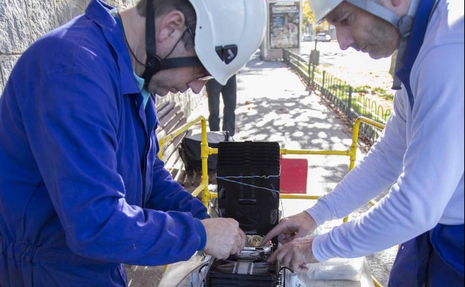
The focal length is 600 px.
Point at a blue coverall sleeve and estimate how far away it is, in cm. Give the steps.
Pixel: (94, 175)
Opposite edges: (41, 80), (150, 264)
Size in pixels = sqrt((150 - 41)^2 + (264 - 80)^2) = 214 px
Physical size: about 50.4 cm
Depth = focal length * physical size / size in pixels = 600 * 50.4 / 214 = 141.3 cm
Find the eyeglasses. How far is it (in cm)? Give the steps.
Pixel: (203, 69)
Opposite edges: (186, 21), (206, 80)
Size in pixels = sqrt((206 - 186)^2 + (80 - 21)^2) = 62 px
Physical size: about 16.9 cm
Depth = focal length * physical size / size in pixels = 600 * 16.9 / 62 = 163.5 cm
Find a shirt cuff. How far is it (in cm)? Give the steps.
Pixel: (201, 233)
Opposite edges: (198, 219), (202, 249)
Size in pixels = sqrt((202 - 198)^2 + (249 - 219)^2) = 30 px
Physical size: about 7.9 cm
Depth = focal length * physical size / size in pixels = 600 * 7.9 / 30 = 158.0 cm
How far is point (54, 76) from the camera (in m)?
1.388
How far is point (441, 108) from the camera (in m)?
1.380
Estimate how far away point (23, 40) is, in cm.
200.1
